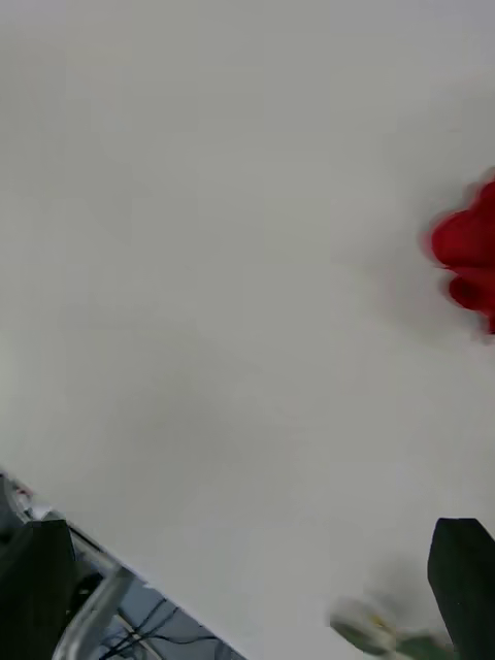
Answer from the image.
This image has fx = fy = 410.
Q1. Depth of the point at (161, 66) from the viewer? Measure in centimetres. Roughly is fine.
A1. The depth is 30 centimetres.

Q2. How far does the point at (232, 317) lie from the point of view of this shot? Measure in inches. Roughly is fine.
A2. 12 inches.

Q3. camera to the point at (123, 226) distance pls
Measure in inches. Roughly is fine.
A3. That's 13 inches.

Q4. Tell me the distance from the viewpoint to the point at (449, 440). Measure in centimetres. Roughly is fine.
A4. Looks like 25 centimetres.

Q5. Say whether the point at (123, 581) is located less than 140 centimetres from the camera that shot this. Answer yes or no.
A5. Yes.

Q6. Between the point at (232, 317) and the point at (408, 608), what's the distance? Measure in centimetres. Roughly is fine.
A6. Somewhere around 24 centimetres.

